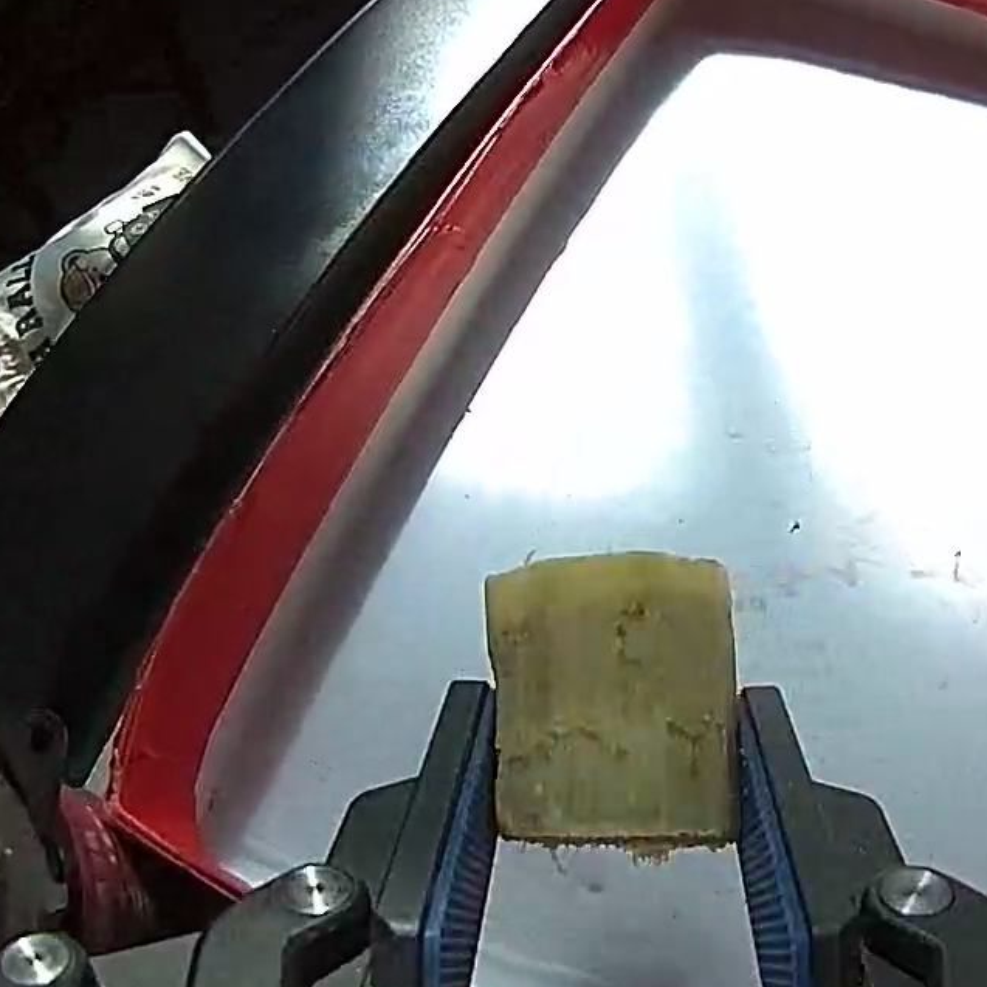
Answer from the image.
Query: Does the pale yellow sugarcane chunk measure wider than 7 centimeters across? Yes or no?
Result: No.
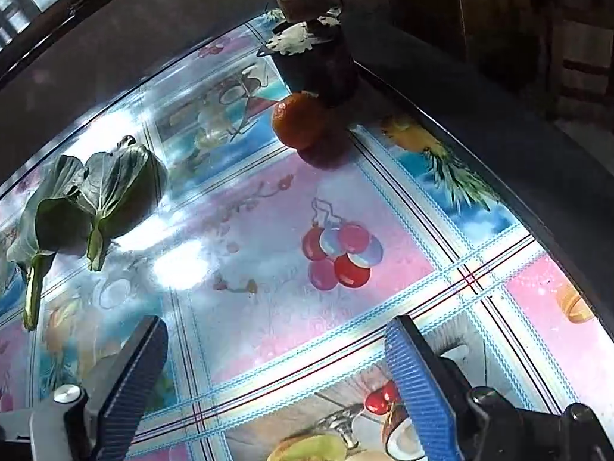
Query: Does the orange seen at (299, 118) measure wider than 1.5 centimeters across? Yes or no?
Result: Yes.
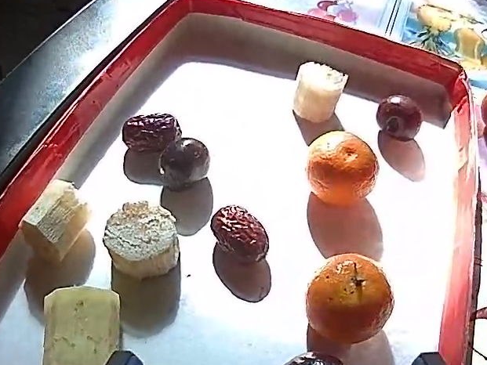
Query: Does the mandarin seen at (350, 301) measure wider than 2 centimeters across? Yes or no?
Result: Yes.
